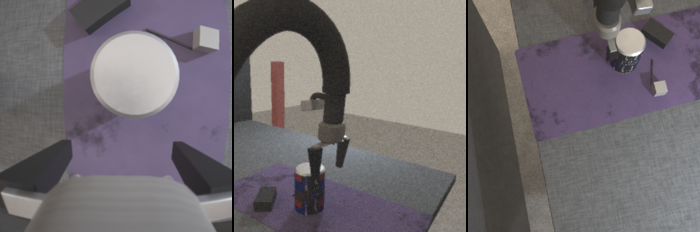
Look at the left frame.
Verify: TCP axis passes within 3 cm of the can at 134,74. No
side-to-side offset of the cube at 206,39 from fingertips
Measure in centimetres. About 11.0 cm right.
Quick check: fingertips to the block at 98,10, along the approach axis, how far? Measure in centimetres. 10.0 cm or so.
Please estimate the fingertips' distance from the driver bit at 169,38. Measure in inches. 6.9 in, roughly.
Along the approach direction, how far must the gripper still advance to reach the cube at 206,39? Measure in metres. Looks like 0.088 m.
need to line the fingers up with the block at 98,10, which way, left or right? The answer is left.
